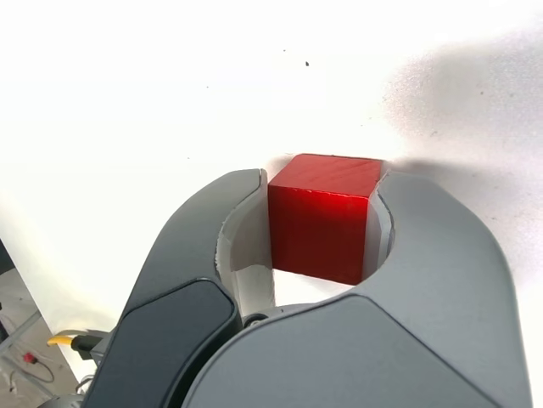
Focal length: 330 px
Question: If I'm looking through this camera, how far away is the spot at (206, 236)?
A) 127 millimeters
B) 187 millimeters
C) 86 millimeters
D) 276 millimeters
Answer: C) 86 millimeters

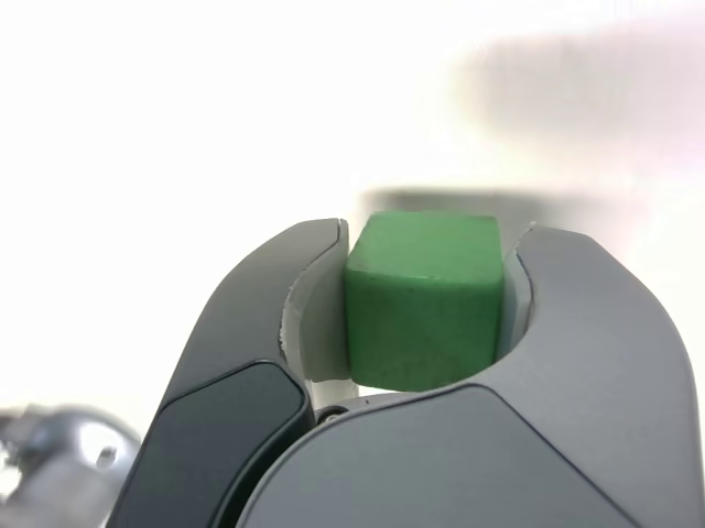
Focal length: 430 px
Question: If I'm looking through this camera, how far away is the spot at (409, 458)?
A) 11 millimeters
B) 119 millimeters
C) 54 millimeters
D) 25 millimeters
Answer: C) 54 millimeters

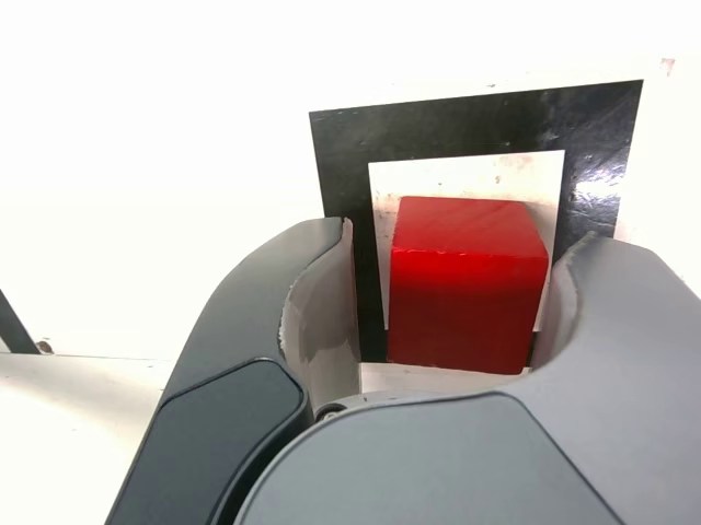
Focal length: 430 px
Question: If I'm looking through this camera, how far away is the red cube at (466, 282)?
A) 78 millimeters
B) 112 millimeters
Answer: B) 112 millimeters

